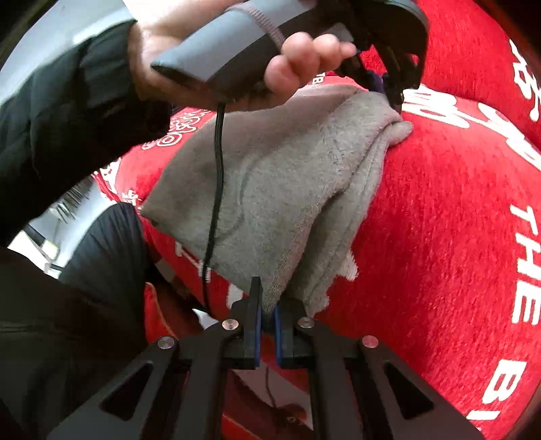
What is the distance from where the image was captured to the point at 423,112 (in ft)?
0.63

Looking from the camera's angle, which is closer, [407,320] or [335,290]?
[407,320]

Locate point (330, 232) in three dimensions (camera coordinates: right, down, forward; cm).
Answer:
(3.7, 0.1, 11.4)

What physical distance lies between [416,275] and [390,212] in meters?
0.05

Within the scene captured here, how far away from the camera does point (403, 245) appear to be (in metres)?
0.11

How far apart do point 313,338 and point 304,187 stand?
0.276ft

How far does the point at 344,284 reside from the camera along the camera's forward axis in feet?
0.40

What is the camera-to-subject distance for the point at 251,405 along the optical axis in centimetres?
22.6

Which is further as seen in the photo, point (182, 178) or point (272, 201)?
point (182, 178)

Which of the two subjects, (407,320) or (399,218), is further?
(399,218)

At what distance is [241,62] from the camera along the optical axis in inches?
2.43

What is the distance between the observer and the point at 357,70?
0.15 metres

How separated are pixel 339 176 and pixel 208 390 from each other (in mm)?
121

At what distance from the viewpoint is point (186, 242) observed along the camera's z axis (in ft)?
0.55

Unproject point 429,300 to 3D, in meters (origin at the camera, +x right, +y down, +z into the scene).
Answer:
(0.099, 0.042, 0.091)

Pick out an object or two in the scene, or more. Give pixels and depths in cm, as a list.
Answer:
- grey garment (271, 190): 13.1 cm

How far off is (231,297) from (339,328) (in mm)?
97

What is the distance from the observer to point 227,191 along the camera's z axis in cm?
15.1
